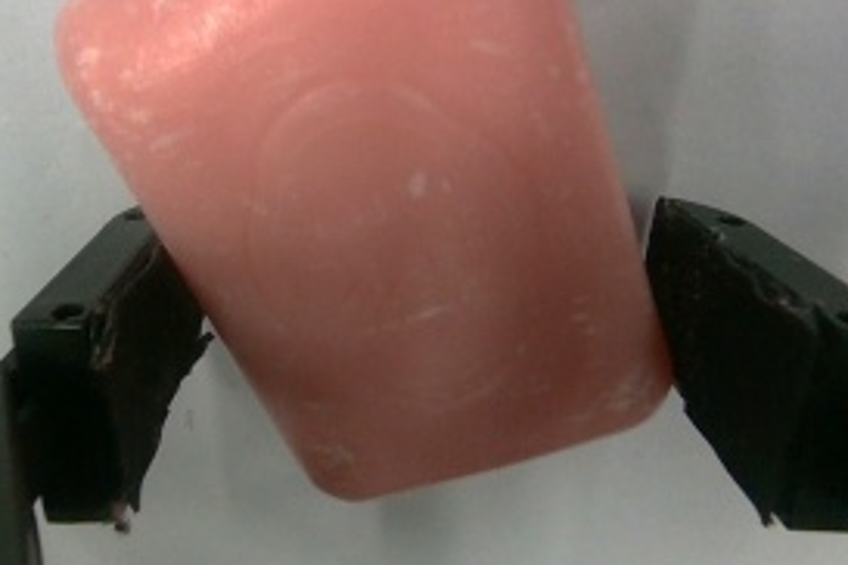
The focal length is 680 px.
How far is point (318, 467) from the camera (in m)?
0.08
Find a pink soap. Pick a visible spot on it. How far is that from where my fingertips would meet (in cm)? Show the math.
Where the fingertips would meet: at (406, 250), depth ≈ 11.2 cm
Pink soap: at (324, 63), depth ≈ 5.9 cm
Forward = object depth - fingertip depth = 5.9 - 11.2 = -5.3 cm
Right of the fingertips ≈ -1.1 cm
Down from the fingertips ≈ -1.9 cm
Straight-line distance = √(forward² + right² + down²) = √((-5.3)² + (-1.1)² + (-1.9)²) = 5.7 cm
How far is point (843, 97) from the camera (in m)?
0.10
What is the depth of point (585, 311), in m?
0.07
